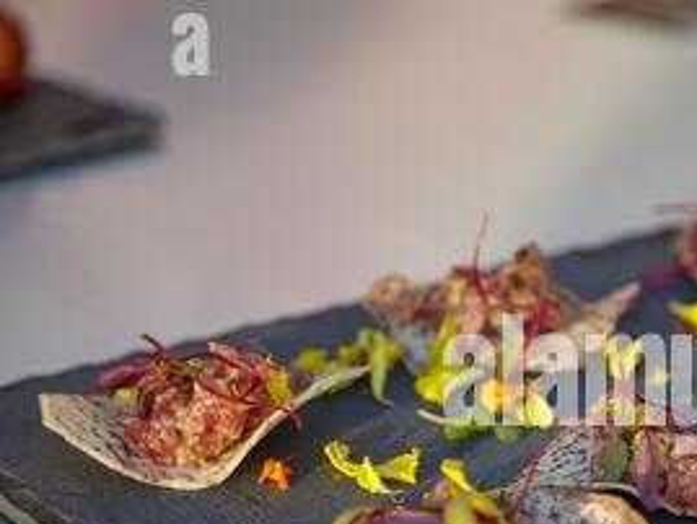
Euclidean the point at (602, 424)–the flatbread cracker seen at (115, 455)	110 mm.
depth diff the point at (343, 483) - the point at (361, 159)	-283 mm.
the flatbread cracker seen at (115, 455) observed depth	730 mm.
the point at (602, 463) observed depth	717 mm.
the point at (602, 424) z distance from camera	725 mm.
